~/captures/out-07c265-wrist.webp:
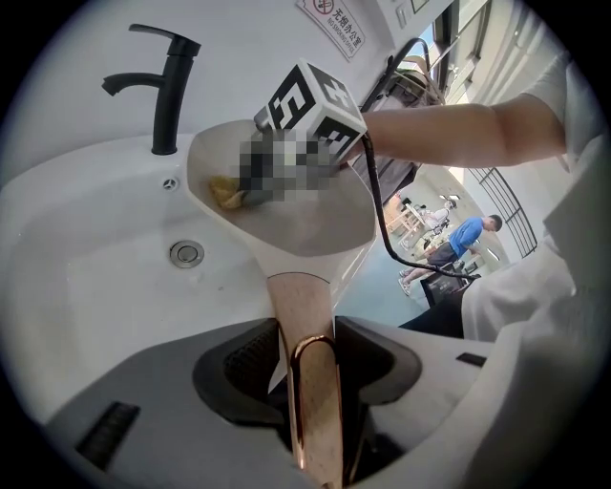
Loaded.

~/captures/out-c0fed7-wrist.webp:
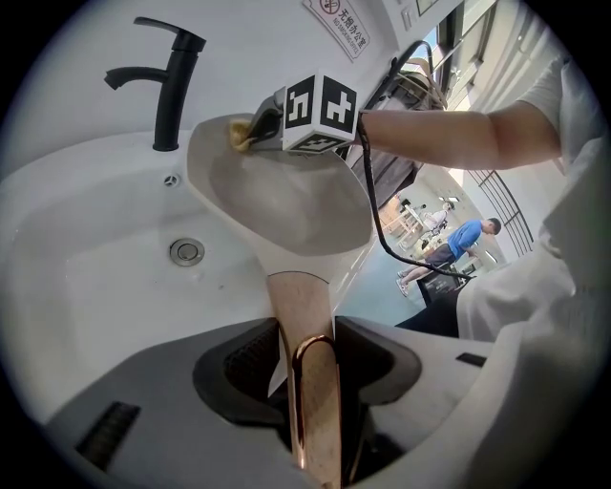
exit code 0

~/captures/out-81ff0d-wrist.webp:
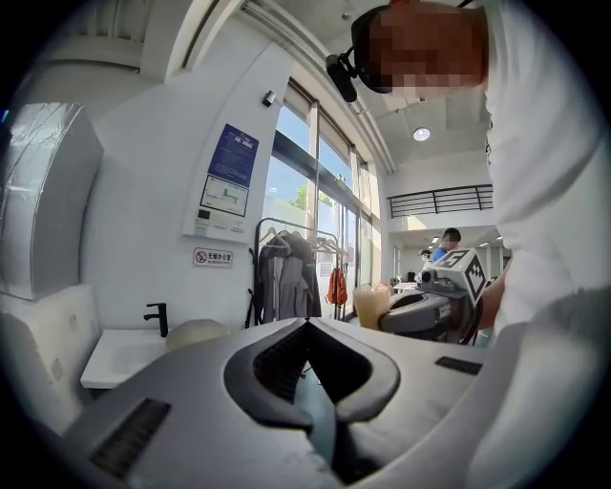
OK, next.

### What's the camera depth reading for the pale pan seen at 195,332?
about 0.60 m

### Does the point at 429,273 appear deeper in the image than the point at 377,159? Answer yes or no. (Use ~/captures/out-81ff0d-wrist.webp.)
no

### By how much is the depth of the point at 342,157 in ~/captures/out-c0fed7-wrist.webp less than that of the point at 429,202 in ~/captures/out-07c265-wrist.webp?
2.83 m

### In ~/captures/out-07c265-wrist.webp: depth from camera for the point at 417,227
about 2.87 m

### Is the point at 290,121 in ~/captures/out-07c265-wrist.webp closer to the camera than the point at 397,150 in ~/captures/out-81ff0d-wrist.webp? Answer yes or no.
yes

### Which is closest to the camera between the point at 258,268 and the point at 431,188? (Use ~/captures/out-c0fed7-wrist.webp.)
the point at 258,268

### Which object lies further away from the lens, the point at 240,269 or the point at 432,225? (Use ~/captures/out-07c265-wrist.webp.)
the point at 432,225

